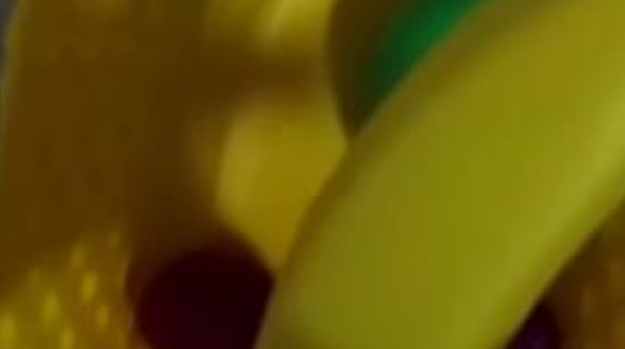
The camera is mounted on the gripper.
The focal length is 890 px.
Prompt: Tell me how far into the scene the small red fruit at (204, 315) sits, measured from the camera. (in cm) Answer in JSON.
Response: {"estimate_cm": 28.6}

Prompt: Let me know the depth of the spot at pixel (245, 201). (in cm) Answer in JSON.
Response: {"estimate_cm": 29.9}

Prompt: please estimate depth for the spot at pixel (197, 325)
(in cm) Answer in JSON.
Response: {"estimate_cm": 28.5}

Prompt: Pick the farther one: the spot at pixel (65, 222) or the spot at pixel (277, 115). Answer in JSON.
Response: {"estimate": "spot at pixel (277, 115)"}

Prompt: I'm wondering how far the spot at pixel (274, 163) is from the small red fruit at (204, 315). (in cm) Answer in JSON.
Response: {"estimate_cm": 5.6}

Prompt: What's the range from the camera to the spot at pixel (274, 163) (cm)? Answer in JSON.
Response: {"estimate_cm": 29.8}

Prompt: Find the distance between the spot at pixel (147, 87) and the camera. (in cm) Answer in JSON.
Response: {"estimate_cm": 26.9}

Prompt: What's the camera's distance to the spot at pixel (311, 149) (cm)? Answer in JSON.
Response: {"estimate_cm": 29.8}

